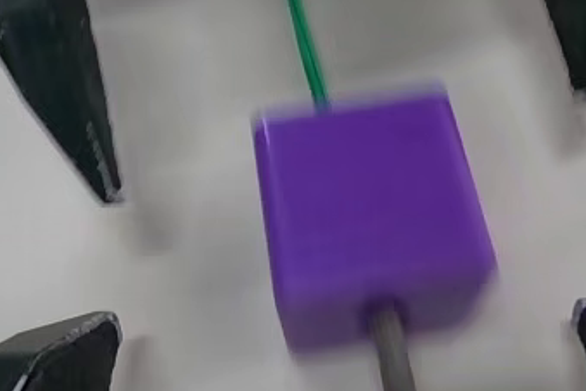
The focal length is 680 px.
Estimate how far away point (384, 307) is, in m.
0.097
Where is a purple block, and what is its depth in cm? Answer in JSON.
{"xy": [374, 215], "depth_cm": 9.3}
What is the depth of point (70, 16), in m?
0.099
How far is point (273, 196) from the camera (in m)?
0.096
